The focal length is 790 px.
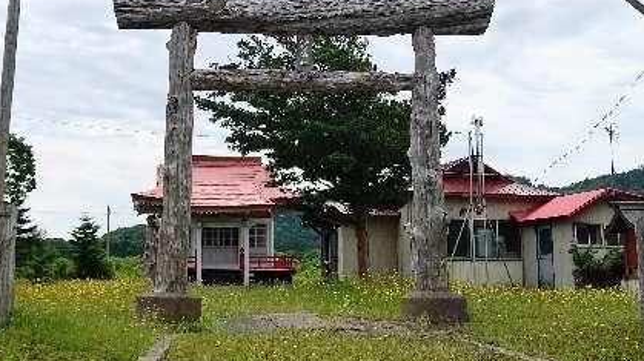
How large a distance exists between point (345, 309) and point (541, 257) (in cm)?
1389

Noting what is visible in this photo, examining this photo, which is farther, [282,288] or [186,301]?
[282,288]

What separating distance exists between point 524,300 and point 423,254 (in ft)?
16.3

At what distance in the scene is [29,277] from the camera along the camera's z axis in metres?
33.8

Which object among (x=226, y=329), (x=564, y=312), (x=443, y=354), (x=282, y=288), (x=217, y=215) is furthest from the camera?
(x=217, y=215)

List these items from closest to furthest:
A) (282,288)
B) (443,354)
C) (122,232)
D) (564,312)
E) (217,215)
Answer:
(443,354) → (564,312) → (282,288) → (217,215) → (122,232)

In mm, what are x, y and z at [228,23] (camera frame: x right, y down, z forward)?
(-1548, -2589, 12967)

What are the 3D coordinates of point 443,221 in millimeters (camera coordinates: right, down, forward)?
(1974, 674, 13093)

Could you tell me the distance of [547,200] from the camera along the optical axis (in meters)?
28.7

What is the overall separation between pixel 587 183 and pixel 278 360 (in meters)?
60.7

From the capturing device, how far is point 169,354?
8507 millimetres

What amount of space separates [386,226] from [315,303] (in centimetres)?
1463

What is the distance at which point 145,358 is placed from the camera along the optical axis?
798 centimetres

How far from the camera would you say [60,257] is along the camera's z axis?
121ft

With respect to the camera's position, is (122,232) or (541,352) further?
(122,232)

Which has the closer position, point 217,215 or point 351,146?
point 351,146

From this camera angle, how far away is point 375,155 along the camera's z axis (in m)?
22.8

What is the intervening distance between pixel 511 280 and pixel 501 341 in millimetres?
17692

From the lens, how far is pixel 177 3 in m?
12.7

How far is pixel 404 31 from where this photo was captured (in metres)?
13.5

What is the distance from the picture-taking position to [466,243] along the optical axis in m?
27.6

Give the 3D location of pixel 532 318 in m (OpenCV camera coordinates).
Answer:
(3.38, 2.22, 13.04)

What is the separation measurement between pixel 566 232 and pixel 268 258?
10.1 meters
